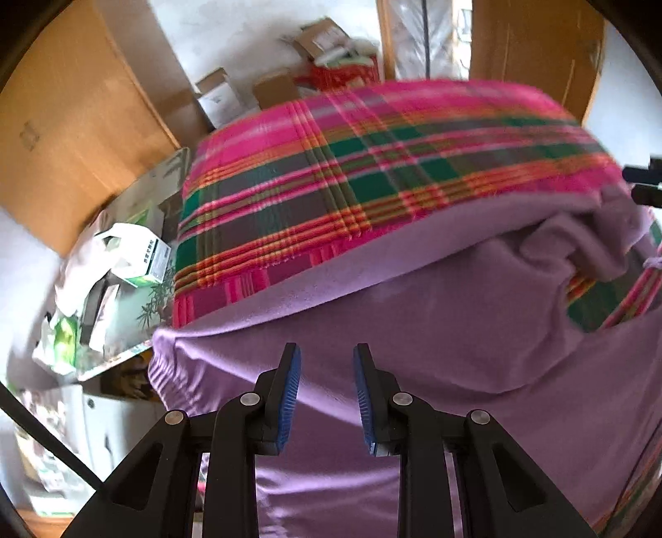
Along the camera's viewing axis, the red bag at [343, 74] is 0.784 m out.
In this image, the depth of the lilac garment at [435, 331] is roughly 0.159 m.
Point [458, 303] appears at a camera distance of 0.163 m.
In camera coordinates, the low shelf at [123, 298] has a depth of 0.408 m.
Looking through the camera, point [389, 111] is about 0.291 m away.
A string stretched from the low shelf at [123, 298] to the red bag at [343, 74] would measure 1.079 m.
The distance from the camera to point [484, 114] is 0.270 m.
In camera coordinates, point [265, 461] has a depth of 0.139 m.
